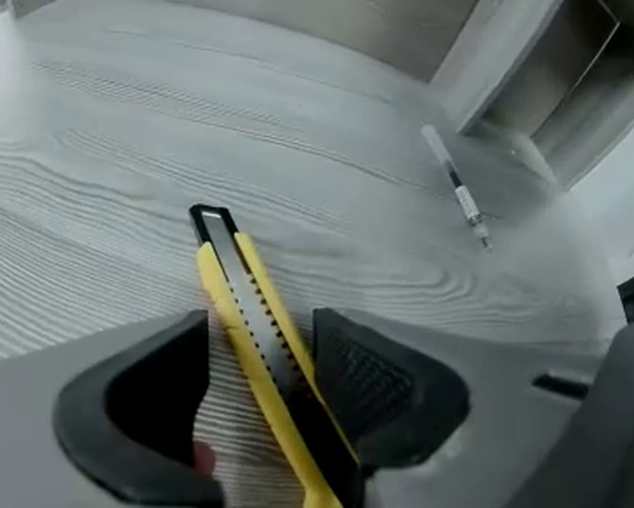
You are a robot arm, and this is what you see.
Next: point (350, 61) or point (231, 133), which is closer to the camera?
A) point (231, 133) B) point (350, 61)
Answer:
A
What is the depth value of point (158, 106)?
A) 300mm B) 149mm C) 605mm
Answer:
B
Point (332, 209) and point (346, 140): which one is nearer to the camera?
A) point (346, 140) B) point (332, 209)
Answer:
B
